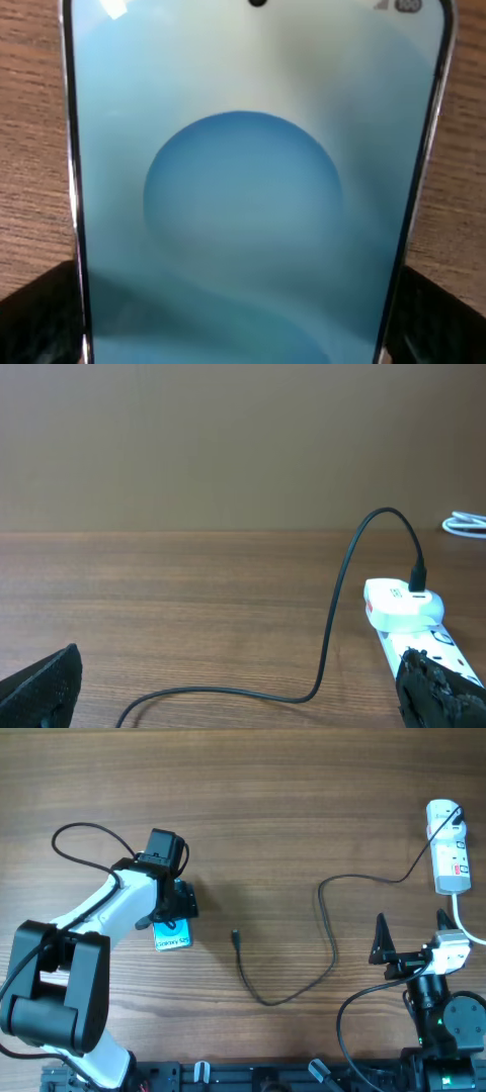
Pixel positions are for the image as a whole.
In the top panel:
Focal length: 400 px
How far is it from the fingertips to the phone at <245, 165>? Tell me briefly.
Close to 1.3 inches.
